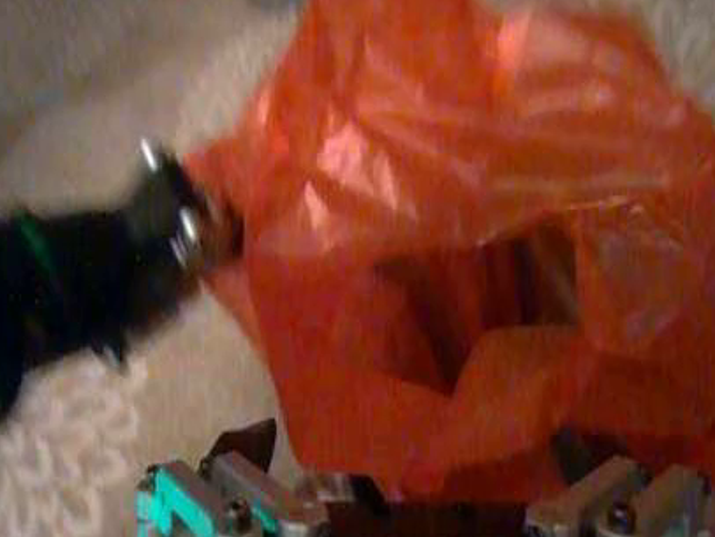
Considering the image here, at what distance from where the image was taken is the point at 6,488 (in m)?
0.66

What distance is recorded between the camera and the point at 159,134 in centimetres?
87.8

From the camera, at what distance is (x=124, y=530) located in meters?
0.60

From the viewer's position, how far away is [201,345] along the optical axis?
682 millimetres

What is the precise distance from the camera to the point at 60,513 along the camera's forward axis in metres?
0.63

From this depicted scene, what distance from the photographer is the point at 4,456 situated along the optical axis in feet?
2.24

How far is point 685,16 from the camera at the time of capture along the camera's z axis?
0.67 meters

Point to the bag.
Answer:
[515, 168]
